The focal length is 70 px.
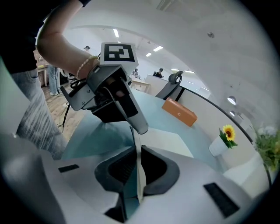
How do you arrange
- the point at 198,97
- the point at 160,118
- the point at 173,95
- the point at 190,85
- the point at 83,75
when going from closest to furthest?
the point at 83,75, the point at 160,118, the point at 198,97, the point at 173,95, the point at 190,85

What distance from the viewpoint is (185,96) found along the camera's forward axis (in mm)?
709

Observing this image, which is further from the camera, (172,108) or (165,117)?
(172,108)

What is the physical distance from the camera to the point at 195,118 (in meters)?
0.349

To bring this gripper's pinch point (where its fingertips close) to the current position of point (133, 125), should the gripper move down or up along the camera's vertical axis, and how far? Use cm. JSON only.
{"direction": "up", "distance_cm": 2.9}

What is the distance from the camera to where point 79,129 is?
0.406 feet

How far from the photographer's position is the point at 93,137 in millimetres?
127

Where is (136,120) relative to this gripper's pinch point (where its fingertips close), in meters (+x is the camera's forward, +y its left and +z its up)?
(0.017, -0.001, 0.040)

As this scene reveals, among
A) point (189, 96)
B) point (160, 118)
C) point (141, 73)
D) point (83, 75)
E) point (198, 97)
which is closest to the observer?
point (83, 75)

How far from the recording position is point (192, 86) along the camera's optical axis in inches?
152.95

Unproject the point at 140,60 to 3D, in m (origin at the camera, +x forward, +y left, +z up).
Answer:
(4.648, -0.033, 4.413)

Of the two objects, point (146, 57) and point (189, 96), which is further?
point (146, 57)

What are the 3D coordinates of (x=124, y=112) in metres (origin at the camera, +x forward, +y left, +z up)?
(0.117, 0.028, 0.002)

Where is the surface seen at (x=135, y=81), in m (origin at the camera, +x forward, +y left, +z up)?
(1.220, 0.078, 0.635)

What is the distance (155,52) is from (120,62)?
5479 millimetres

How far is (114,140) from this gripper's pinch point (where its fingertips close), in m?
0.065

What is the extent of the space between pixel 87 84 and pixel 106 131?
0.382 ft

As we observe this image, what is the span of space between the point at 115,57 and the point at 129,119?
0.121 metres

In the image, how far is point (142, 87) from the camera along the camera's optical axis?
1598mm

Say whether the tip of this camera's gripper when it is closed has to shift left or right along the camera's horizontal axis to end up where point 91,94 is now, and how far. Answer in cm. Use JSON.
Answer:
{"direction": "left", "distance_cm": 8.4}

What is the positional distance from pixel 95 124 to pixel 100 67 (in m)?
0.136

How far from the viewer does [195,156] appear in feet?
0.594

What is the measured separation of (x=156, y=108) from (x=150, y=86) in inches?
59.99

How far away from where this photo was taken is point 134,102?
0.392ft

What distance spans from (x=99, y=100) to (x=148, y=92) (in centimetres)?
180.8

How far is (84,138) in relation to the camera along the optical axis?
0.115 m

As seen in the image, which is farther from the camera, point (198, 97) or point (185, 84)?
point (185, 84)
